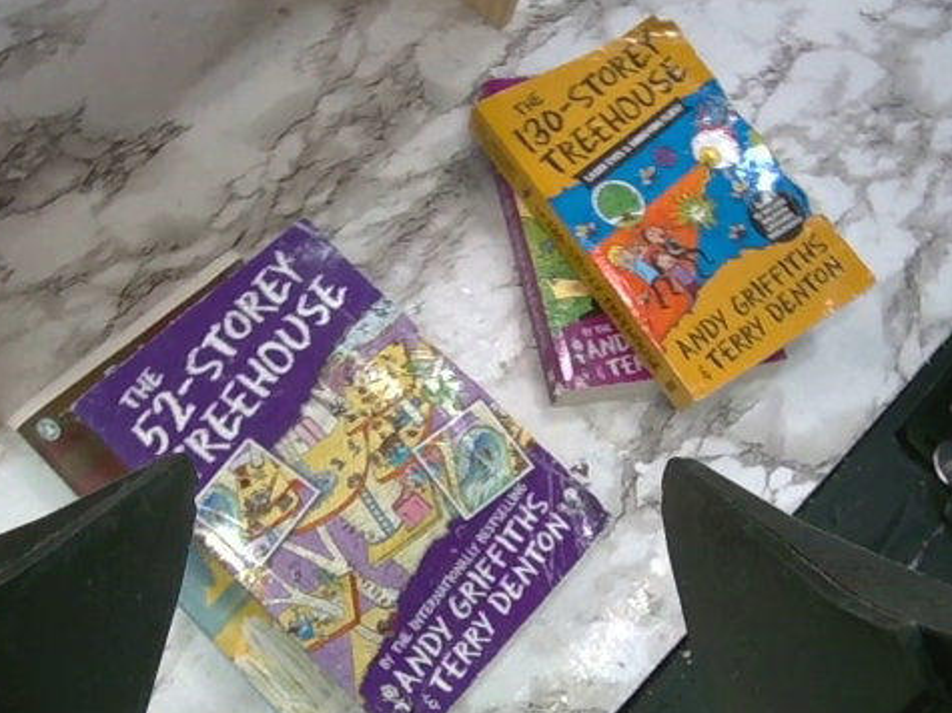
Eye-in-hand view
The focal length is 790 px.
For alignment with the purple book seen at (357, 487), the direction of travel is left.
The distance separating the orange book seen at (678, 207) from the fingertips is twelve inches.
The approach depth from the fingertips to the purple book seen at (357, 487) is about four inches.
